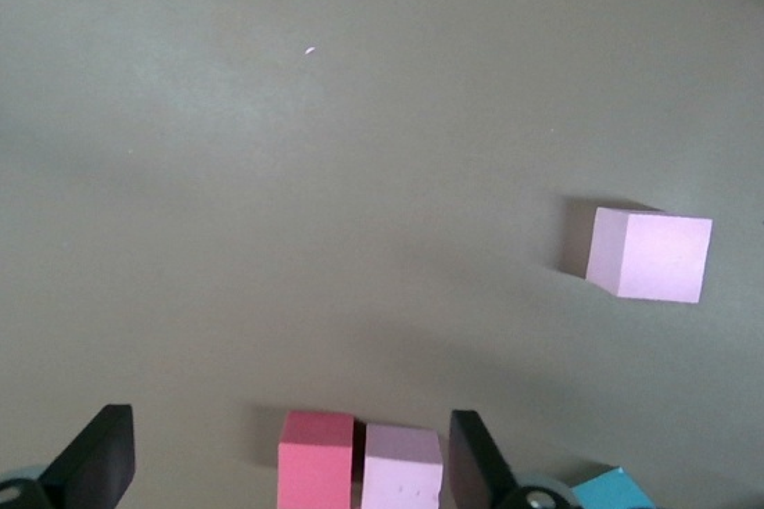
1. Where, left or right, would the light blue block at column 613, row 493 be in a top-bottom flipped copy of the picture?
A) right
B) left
A)
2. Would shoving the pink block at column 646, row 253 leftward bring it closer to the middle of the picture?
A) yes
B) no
A)
